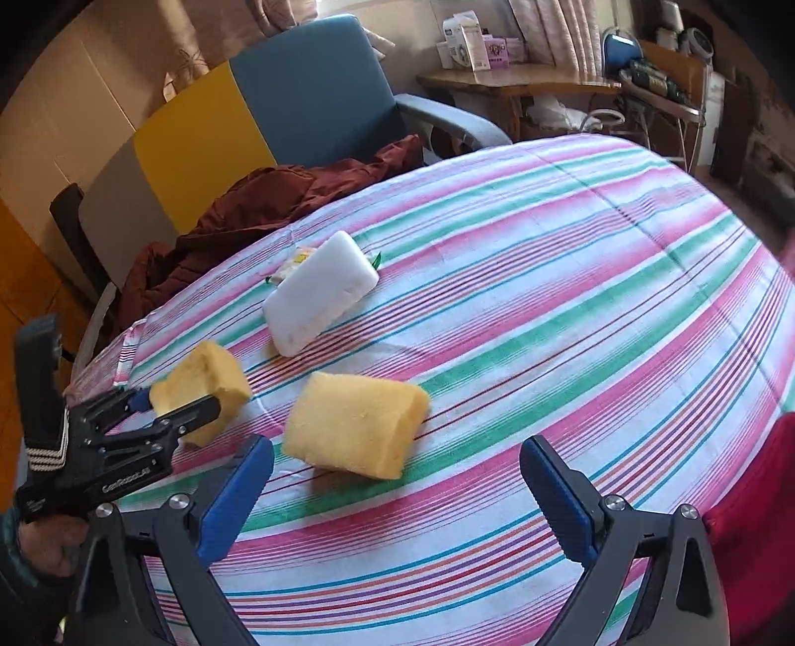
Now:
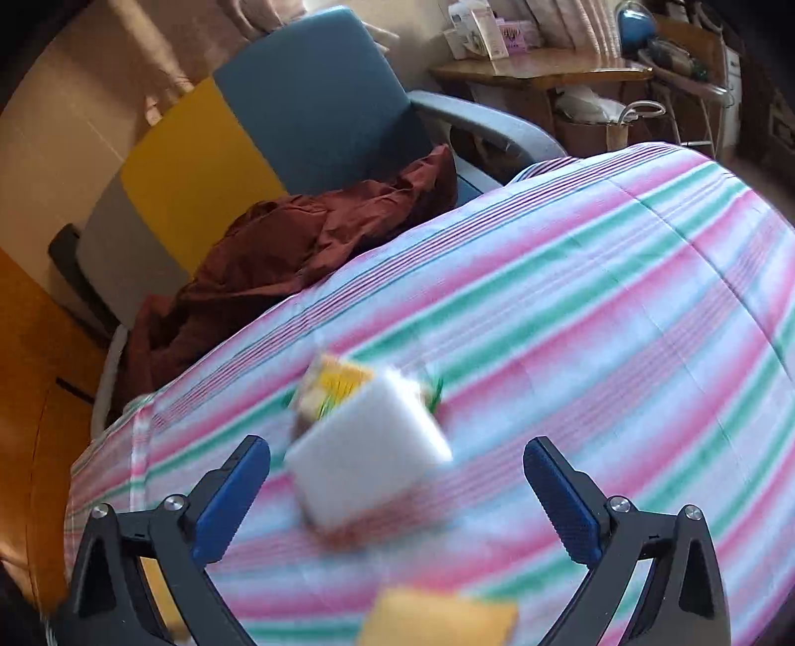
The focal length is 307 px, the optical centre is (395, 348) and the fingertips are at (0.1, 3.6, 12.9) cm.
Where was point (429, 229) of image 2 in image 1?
[388, 183]
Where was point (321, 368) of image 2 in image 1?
[297, 255]
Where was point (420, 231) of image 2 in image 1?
[381, 184]
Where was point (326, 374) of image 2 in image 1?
[301, 256]
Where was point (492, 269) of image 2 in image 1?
[425, 202]
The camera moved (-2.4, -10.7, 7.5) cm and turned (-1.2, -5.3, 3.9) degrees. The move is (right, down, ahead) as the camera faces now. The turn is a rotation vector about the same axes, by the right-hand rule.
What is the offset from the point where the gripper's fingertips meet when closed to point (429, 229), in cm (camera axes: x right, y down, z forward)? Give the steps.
Match in image 1: (388, 183)
Lens distortion: too large to triangulate
Depth ≈ 27.2 cm
Right of the camera ≈ 3.2 cm
Down from the camera ≈ -11.2 cm
Offset = (right, down, depth) - fingertips = (3.2, -11.2, 27.2) - (0.1, 3.6, 12.9) = (3.1, -14.8, 14.3) cm
Would closing now pinch that exact spot? no
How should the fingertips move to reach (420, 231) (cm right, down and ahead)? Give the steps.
Match in image 1: (381, 184)
Lens distortion: too large to triangulate
Depth ≈ 27.6 cm
Right of the camera ≈ 2.3 cm
Down from the camera ≈ -11.1 cm
Offset = (right, down, depth) - fingertips = (2.3, -11.1, 27.6) - (0.1, 3.6, 12.9) = (2.2, -14.7, 14.7) cm
Would closing now pinch that exact spot? no
